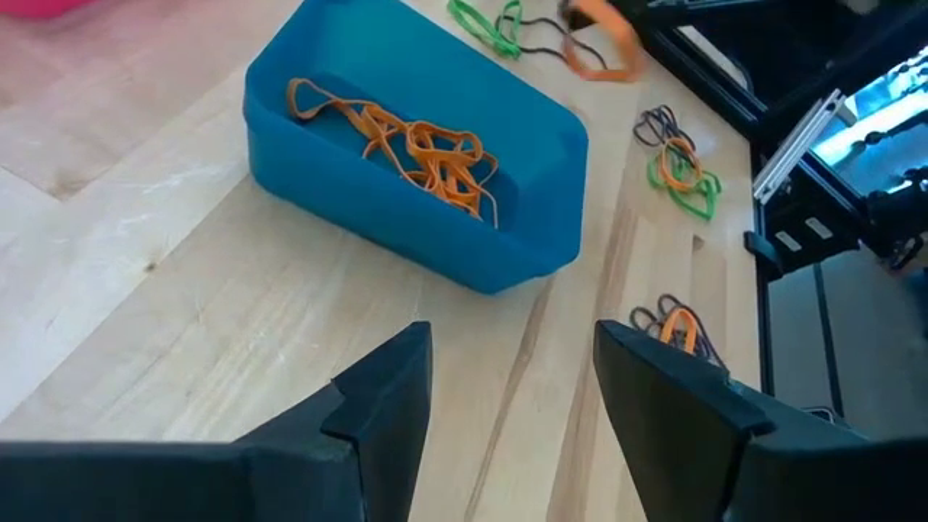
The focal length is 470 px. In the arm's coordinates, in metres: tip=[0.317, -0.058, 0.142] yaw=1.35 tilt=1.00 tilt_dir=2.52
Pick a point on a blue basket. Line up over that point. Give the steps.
Blue basket: pixel (421, 160)
Spot straight below the gripper: (326, 445)
Offset right in the image ≈ 0.026 m
Offset up in the image ≈ 0.169 m
Image right, in the arm's axes = (cos(yaw), sin(yaw)) = (cos(1.35), sin(1.35)) = (0.219, 0.976)
Image up, in the arm's axes = (-sin(yaw), cos(yaw)) = (-0.976, 0.219)
Move = offset right × image right + offset up × image up = 0.026 × (0.219, 0.976) + 0.169 × (-0.976, 0.219) = (-0.159, 0.062) m
Goal = tip + move = (0.317, -0.058) + (-0.159, 0.062) = (0.158, 0.004) m
Distance to move = √((-0.159)² + 0.062²) = 0.171 m
Lined up already (within 0.02 m)? 0.171 ≥ 0.02, so no
